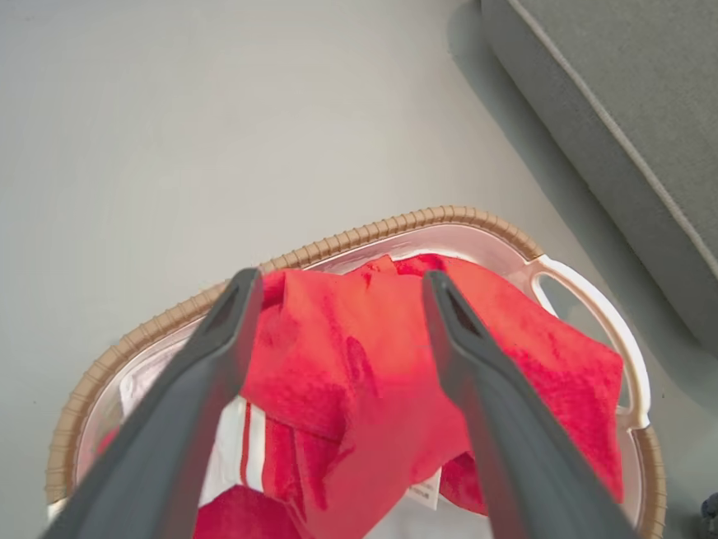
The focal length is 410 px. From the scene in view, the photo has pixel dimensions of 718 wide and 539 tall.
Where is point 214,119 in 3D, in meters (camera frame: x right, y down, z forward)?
(-0.148, -0.155, 0.399)

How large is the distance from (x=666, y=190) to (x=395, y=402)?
0.356 meters

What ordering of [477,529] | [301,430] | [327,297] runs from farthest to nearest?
[477,529] > [327,297] > [301,430]

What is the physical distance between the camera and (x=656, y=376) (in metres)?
0.446

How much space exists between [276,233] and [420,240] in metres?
0.169

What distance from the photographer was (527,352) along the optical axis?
0.224 m

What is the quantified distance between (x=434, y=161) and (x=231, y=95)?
23.4cm

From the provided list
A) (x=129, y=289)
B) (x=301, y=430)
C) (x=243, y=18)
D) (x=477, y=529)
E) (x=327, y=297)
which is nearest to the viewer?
(x=301, y=430)

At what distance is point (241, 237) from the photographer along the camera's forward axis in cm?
37.0

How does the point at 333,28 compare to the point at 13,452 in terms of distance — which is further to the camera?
the point at 333,28

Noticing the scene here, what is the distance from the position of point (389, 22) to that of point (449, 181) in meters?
0.236

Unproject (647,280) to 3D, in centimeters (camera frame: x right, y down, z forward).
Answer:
(33.6, 1.3, 48.1)

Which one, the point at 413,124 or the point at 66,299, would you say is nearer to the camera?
the point at 66,299

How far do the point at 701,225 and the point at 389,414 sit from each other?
1.178 ft

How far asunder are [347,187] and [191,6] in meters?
0.284

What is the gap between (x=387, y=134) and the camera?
45.3 cm

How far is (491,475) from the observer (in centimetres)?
6.9

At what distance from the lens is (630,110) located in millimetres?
362

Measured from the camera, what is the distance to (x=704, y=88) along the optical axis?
0.311m

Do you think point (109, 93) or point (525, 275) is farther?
point (109, 93)

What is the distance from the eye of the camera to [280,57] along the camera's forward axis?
0.446 meters

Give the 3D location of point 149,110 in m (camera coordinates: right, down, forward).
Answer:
(-0.210, -0.160, 0.382)

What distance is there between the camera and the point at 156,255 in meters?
0.343
